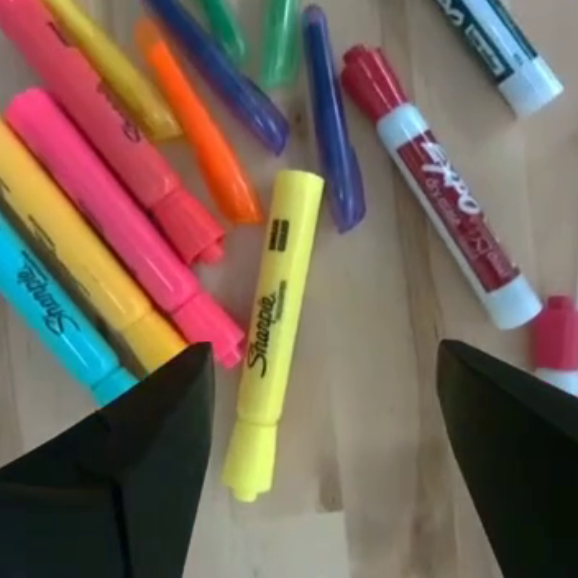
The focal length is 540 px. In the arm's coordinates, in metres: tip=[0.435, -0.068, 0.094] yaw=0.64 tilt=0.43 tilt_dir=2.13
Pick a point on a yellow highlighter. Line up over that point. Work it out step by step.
Yellow highlighter: pixel (271, 329)
Spot straight below the gripper: (303, 343)
Offset right in the image ≈ -0.013 m
Offset up in the image ≈ 0.006 m
Image right, in the arm's axes = (cos(yaw), sin(yaw)) = (cos(0.64), sin(0.64)) = (0.802, 0.597)
Image up, in the arm's axes = (-sin(yaw), cos(yaw)) = (-0.597, 0.802)
Move = offset right × image right + offset up × image up = -0.013 × (0.802, 0.597) + 0.006 × (-0.597, 0.802) = (-0.014, -0.003) m
Target = tip + move = (0.435, -0.068) + (-0.014, -0.003) = (0.421, -0.071) m
Distance to move = √((-0.014)² + (-0.003)²) = 0.014 m
Lined up before moving (within 0.02 m)? 0.014 < 0.02, so yes
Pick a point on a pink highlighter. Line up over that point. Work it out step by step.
Pink highlighter: pixel (117, 217)
Spot straight below the gripper: (303, 343)
Offset right in the image ≈ -0.067 m
Offset up in the image ≈ 0.045 m
Image right, in the arm's axes = (cos(yaw), sin(yaw)) = (cos(0.64), sin(0.64)) = (0.802, 0.597)
Image up, in the arm's axes = (-sin(yaw), cos(yaw)) = (-0.597, 0.802)
Move = offset right × image right + offset up × image up = -0.067 × (0.802, 0.597) + 0.045 × (-0.597, 0.802) = (-0.081, -0.004) m
Target = tip + move = (0.435, -0.068) + (-0.081, -0.004) = (0.354, -0.072) m
Distance to move = √((-0.081)² + (-0.004)²) = 0.081 m
Lined up before moving (within 0.02 m)? 0.081 ≥ 0.02, so no
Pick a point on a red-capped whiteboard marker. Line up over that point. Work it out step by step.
Red-capped whiteboard marker: pixel (445, 184)
Spot straight below the gripper: (303, 343)
Offset right in the image ≈ 0.051 m
Offset up in the image ≈ 0.059 m
Image right, in the arm's axes = (cos(yaw), sin(yaw)) = (cos(0.64), sin(0.64)) = (0.802, 0.597)
Image up, in the arm's axes = (-sin(yaw), cos(yaw)) = (-0.597, 0.802)
Move = offset right × image right + offset up × image up = 0.051 × (0.802, 0.597) + 0.059 × (-0.597, 0.802) = (0.006, 0.078) m
Target = tip + move = (0.435, -0.068) + (0.006, 0.078) = (0.441, 0.010) m
Distance to move = √(0.006² + 0.078²) = 0.078 m
Lined up before moving (within 0.02 m)? 0.078 ≥ 0.02, so no
